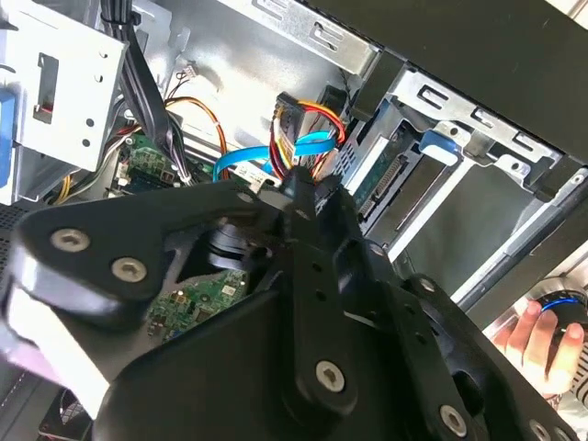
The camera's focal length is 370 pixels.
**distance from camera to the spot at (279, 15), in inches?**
It's roughly 4.9 inches from the lens.

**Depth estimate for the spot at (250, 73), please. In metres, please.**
About 0.295 metres from the camera.

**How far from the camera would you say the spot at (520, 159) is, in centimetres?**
About 16.3 centimetres.

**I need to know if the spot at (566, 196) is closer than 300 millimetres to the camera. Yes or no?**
yes

